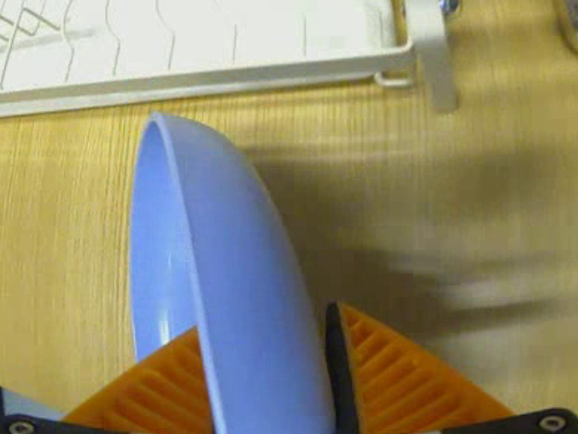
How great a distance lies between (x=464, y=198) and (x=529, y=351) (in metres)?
0.098

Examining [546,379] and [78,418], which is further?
[546,379]

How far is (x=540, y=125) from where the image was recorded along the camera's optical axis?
224 mm

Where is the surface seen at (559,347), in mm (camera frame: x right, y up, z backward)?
(133, -83, -213)

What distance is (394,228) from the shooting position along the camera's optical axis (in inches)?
9.57

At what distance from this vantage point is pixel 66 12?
30.4cm

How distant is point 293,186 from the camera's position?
10.22 inches

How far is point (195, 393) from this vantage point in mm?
105

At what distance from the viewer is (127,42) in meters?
0.288

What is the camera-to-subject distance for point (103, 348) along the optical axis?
0.938ft

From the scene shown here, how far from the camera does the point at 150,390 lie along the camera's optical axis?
105 millimetres

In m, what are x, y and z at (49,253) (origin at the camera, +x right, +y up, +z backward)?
(-0.159, -0.035, -0.301)

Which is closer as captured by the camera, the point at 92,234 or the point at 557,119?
the point at 557,119

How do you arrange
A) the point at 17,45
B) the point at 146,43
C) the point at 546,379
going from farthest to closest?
the point at 17,45 > the point at 146,43 > the point at 546,379

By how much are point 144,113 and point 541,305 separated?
0.844ft

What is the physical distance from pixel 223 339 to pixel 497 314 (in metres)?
0.175

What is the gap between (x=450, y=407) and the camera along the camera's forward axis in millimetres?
96

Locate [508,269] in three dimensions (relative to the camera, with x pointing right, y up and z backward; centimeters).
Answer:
(10.7, -3.4, -22.4)

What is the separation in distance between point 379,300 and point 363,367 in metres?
0.129

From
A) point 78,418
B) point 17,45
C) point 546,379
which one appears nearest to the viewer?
point 78,418

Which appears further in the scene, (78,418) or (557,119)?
(557,119)

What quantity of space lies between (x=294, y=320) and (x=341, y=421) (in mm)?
29

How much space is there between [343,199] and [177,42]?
0.497ft
